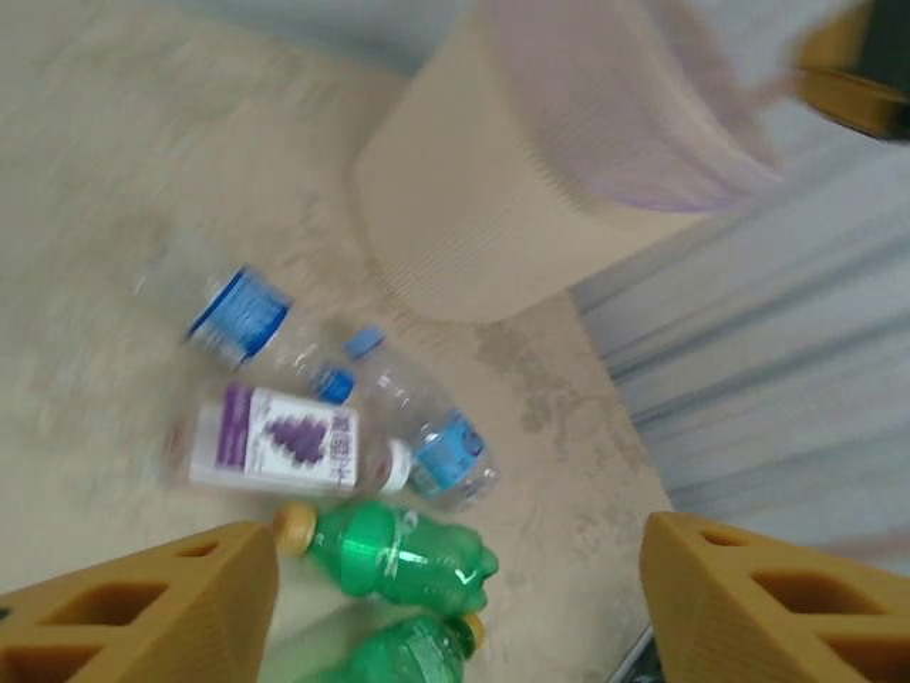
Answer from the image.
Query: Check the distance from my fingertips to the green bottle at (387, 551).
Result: My estimate: 10.6 in.
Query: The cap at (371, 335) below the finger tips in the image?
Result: No.
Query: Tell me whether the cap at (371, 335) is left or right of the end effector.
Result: Easy: left.
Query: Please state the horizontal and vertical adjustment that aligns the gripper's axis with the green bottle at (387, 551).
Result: Shift 1.6 in left and 7.7 in down.
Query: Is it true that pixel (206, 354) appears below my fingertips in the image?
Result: No.
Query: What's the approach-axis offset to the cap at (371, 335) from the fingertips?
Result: The cap at (371, 335): 12.6 in.
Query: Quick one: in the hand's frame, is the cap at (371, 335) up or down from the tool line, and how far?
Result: Shift 4.6 in down.
